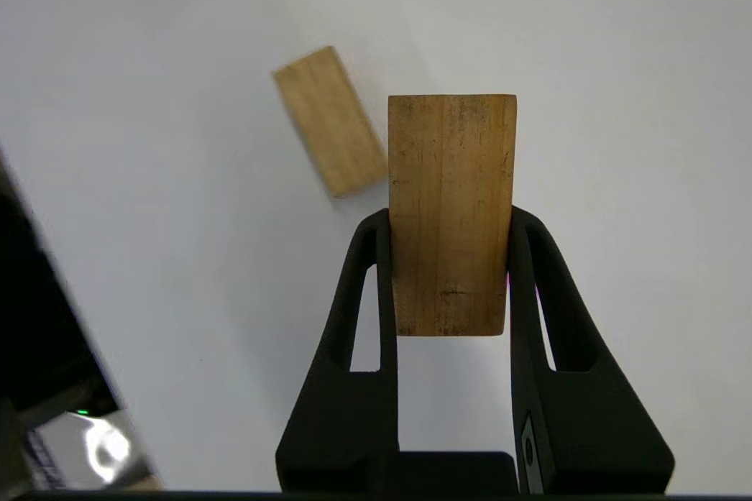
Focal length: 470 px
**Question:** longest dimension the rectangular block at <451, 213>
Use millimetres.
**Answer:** 66

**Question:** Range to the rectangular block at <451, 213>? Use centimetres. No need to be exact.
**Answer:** 12

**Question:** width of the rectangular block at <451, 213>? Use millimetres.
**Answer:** 33

